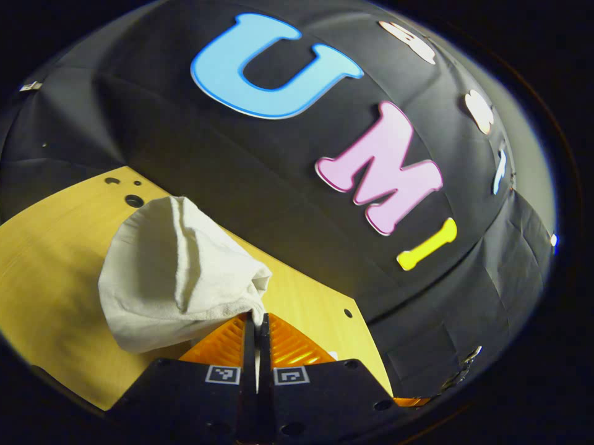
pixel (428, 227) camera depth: 0.557 metres
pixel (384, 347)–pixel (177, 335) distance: 0.948 metres
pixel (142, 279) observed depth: 0.097 metres
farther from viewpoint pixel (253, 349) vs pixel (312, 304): pixel (312, 304)
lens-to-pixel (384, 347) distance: 0.674 metres
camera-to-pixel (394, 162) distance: 0.435 metres
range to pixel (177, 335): 0.096 metres
